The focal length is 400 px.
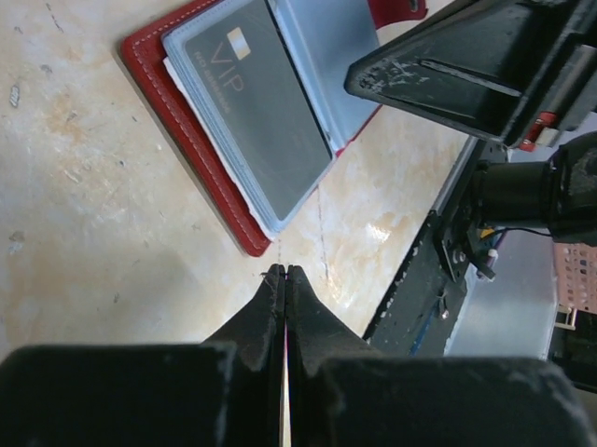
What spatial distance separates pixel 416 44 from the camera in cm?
18.5

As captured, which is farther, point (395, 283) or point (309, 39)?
point (395, 283)

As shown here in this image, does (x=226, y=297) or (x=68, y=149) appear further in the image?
(x=226, y=297)

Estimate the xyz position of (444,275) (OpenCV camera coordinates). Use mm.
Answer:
(131, 47, 367)

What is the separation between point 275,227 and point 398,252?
0.483ft

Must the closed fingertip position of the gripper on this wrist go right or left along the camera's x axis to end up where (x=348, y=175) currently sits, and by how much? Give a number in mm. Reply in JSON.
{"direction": "right", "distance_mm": 35}

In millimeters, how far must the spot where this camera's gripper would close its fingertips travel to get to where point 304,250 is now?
72

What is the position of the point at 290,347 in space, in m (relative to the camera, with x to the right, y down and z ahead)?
(-0.002, 0.025, 0.080)

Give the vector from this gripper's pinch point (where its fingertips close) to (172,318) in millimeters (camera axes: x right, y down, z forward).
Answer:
(-46, 19, 11)

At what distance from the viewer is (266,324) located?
0.296ft

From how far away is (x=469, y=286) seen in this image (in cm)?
41.5

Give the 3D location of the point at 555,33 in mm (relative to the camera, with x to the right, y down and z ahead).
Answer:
(108, -80, 171)

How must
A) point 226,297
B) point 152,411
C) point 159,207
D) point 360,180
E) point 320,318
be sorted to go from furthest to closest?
point 360,180, point 226,297, point 159,207, point 320,318, point 152,411

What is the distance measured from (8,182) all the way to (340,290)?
18.2cm

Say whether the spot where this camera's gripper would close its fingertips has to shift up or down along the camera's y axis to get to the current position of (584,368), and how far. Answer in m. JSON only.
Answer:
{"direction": "down", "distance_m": 1.381}

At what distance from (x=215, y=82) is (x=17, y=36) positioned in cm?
6.5

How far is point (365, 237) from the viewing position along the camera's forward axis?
0.879 ft

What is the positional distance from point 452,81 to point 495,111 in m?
0.026

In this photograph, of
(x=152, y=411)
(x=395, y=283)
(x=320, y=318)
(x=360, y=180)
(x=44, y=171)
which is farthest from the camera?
(x=395, y=283)

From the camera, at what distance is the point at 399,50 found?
0.615 ft

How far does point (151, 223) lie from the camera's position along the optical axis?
15.0 cm

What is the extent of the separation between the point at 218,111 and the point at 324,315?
9.8 centimetres

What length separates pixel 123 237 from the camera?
0.142 m

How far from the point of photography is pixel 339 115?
22.3 cm

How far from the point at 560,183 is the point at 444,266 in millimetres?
115

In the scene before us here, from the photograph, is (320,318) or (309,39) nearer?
(320,318)

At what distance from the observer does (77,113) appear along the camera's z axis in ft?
0.420
